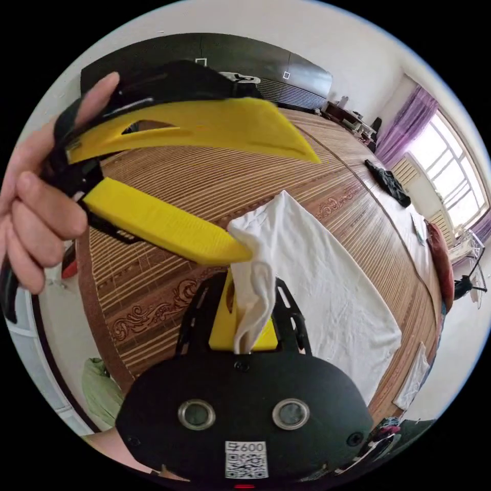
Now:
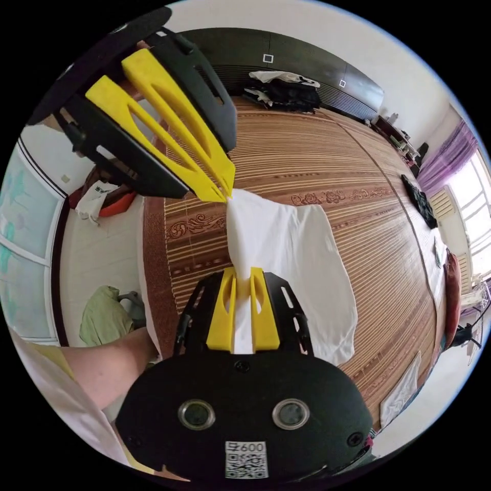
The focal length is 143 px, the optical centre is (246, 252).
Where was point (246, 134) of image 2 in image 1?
[175, 165]
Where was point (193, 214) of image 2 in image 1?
[128, 307]
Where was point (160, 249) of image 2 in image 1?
[113, 353]
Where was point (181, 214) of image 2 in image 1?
[116, 309]
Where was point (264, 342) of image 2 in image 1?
on the gripper
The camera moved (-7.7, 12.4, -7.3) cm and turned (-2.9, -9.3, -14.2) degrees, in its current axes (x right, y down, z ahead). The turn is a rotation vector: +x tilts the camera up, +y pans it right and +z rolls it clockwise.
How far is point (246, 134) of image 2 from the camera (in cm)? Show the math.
Same point in image 1: (175, 165)
Lens distortion: too large to triangulate
Depth by eye ~ 41.5 cm
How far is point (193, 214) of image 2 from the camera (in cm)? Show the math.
Same point in image 1: (128, 307)
Lens distortion: too large to triangulate
Depth by eye ~ 30.7 cm
